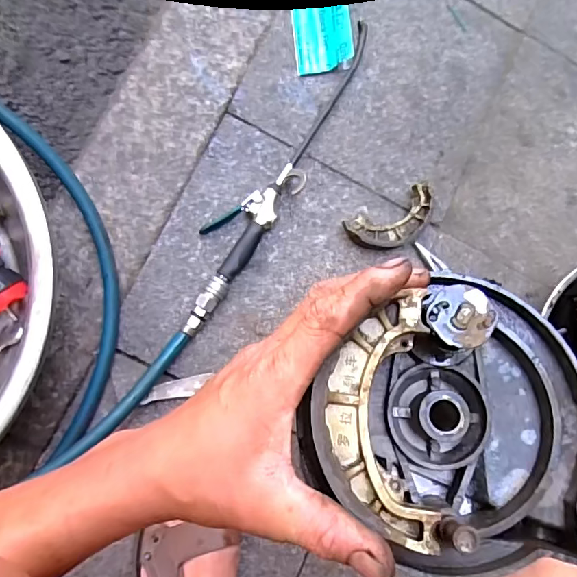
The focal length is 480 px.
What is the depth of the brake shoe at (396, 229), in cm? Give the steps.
Edge pixels: (351, 240), (434, 197)
Actual size across the line of sight: about 11.1 cm
Apparent size = sqrt((434 - 351)^2 + (240 - 197)^2) = 93 px
Distance = focal length * actual size / apparent size = 480 * 11.1 / 93 = 57.3 cm
